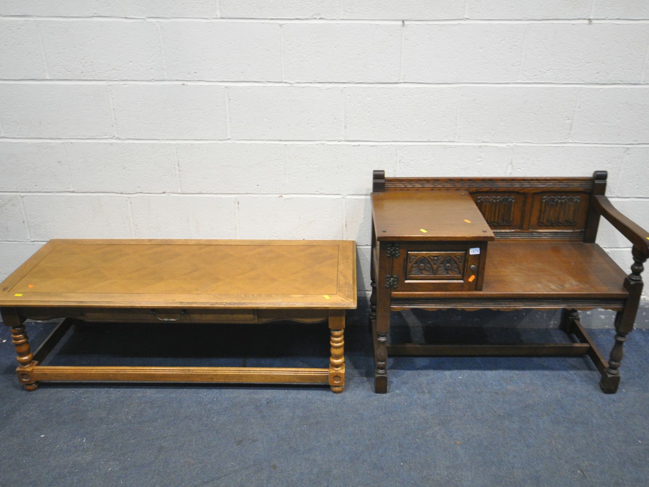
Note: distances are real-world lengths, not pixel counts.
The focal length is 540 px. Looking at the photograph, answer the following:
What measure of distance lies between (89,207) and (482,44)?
195cm

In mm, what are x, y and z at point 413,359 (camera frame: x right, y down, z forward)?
(424, 550, 2542)

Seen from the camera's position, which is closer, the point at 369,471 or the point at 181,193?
the point at 369,471

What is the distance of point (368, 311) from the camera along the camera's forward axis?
9.21 ft

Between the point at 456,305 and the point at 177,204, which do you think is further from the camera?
the point at 177,204

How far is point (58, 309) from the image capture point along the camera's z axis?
2188 mm

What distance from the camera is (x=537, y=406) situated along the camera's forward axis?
7.36ft

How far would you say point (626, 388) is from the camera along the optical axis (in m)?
2.34

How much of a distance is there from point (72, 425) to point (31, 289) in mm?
583

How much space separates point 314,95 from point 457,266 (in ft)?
3.16

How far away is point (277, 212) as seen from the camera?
102 inches

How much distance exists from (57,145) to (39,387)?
3.57 ft

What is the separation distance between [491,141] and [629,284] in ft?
2.71

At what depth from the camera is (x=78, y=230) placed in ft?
8.72

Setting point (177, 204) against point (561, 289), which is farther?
point (177, 204)

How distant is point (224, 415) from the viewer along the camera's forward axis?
2.21 meters

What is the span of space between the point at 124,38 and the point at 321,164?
3.26 feet

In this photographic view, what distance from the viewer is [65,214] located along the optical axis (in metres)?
2.62

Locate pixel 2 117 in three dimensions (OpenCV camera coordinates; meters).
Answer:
(-1.45, -0.57, 2.44)

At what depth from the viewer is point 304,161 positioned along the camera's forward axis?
2.47 m

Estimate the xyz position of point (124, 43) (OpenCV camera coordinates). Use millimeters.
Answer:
(-852, -853, 2302)
